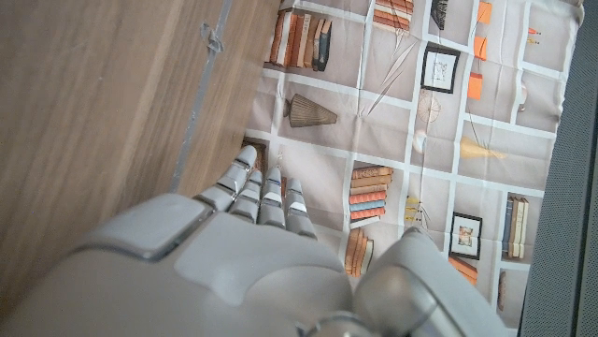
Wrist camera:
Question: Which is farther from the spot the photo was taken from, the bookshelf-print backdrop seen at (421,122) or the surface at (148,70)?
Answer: the bookshelf-print backdrop seen at (421,122)

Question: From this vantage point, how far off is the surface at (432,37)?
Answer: 54.9 cm

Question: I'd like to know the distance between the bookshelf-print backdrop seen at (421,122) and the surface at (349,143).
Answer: 20.4 cm

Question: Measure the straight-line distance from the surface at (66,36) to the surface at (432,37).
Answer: 69.7 cm

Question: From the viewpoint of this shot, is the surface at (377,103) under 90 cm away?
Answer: yep

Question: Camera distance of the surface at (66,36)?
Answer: 9.6 cm

